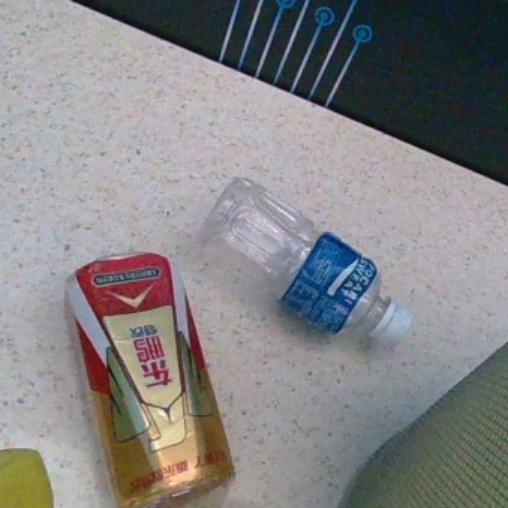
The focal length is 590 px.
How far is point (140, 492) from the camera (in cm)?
28.9
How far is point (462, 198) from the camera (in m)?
0.583
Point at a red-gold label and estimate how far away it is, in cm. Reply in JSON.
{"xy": [152, 390], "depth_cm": 30.6}
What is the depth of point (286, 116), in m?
0.549
